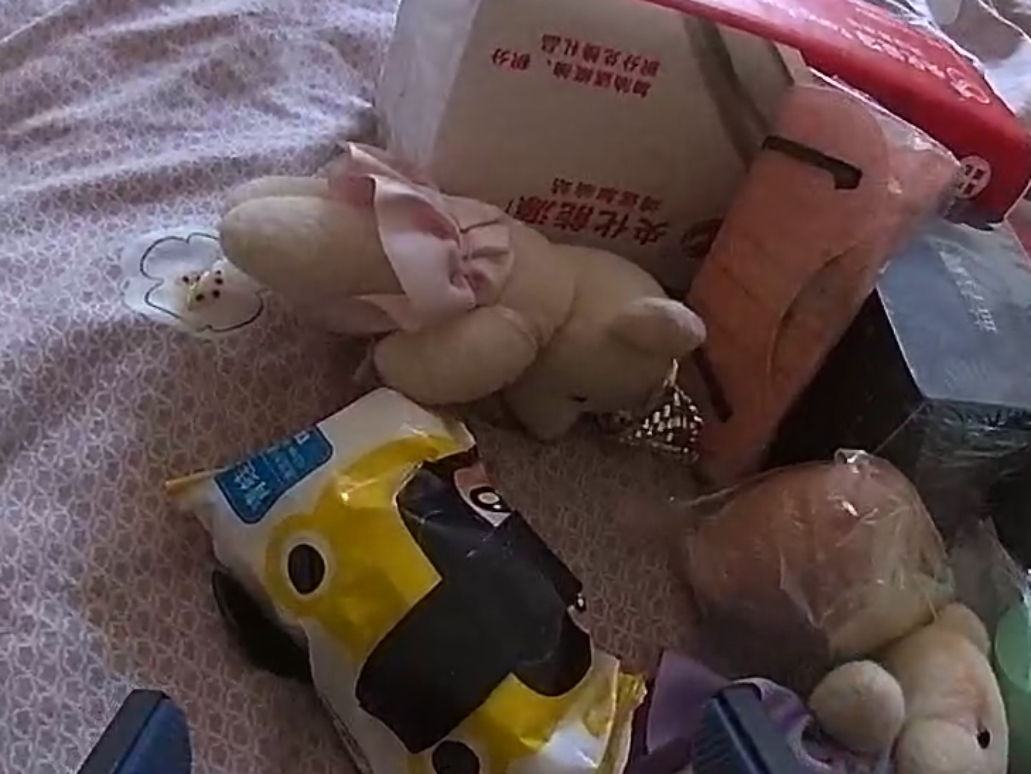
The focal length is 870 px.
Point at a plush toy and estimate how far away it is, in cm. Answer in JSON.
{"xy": [468, 299], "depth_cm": 16.1}
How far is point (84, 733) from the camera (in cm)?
13.6
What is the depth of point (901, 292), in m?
0.17
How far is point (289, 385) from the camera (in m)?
0.18
